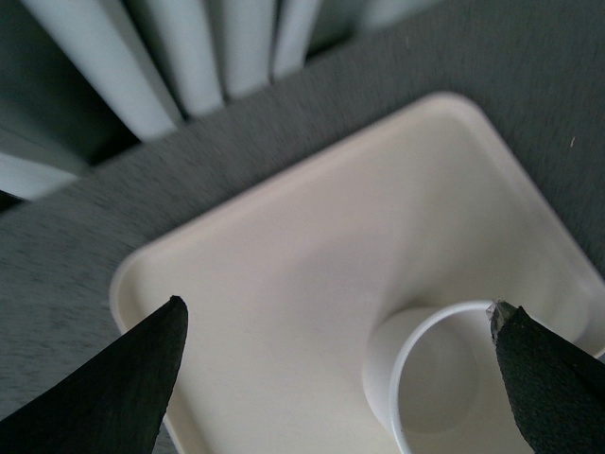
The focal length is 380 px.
camera to the point at (507, 196) distance pls
(A) 287 mm (B) 168 mm (C) 491 mm (D) 98 mm
Answer: A
Please identify which of the point at (318, 247) and the point at (431, 84) is nearest the camera.
(A) the point at (431, 84) (B) the point at (318, 247)
Answer: B
Report the depth value at the point at (421, 22).
(A) 33 mm (B) 150 mm (C) 70 mm (D) 323 mm
Answer: D
Camera distance of the point at (571, 75)?
(A) 552 mm (B) 318 mm
Answer: B
please estimate depth for the point at (151, 326)
(A) 53 mm (B) 138 mm (C) 85 mm (D) 33 mm
Answer: C
distance from the point at (571, 75) to the point at (421, 22)?
(A) 19 mm (B) 135 mm (C) 70 mm (D) 36 mm
Answer: B
